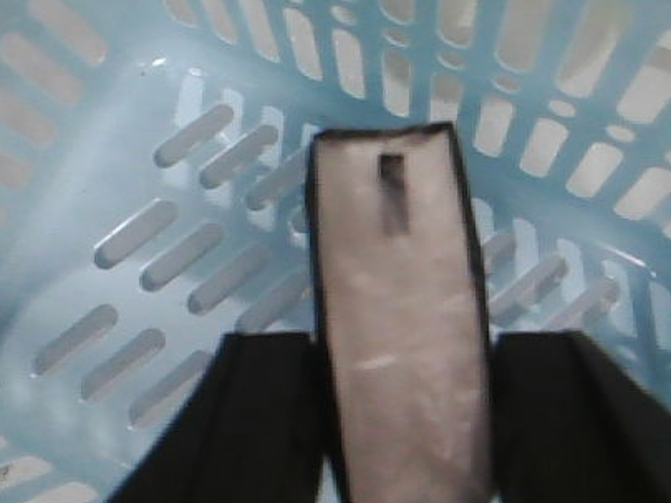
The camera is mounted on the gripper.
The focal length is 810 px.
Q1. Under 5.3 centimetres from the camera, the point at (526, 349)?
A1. no

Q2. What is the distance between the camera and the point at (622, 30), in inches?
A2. 7.5 inches

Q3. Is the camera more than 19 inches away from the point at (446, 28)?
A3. no

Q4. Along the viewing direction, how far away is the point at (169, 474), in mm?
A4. 87 millimetres

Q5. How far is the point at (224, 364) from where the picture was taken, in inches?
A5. 4.2 inches

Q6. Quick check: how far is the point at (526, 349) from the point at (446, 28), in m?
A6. 0.150 metres

